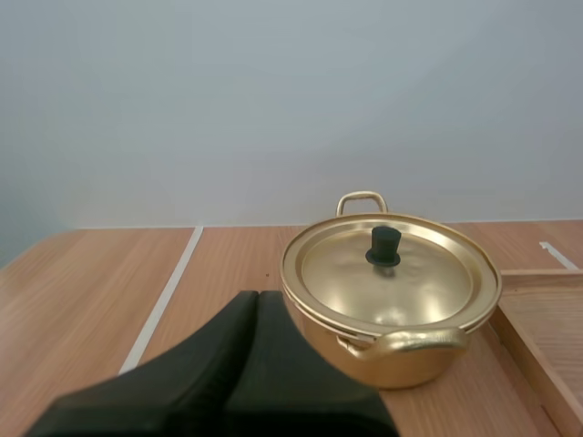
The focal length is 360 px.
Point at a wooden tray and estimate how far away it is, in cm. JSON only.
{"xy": [537, 319], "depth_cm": 31.4}
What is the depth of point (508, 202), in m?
0.484
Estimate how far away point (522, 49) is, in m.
0.396
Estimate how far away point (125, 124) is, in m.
0.440
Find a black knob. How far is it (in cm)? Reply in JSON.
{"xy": [383, 255], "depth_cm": 27.6}
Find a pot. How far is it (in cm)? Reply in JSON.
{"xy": [389, 291], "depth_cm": 25.3}
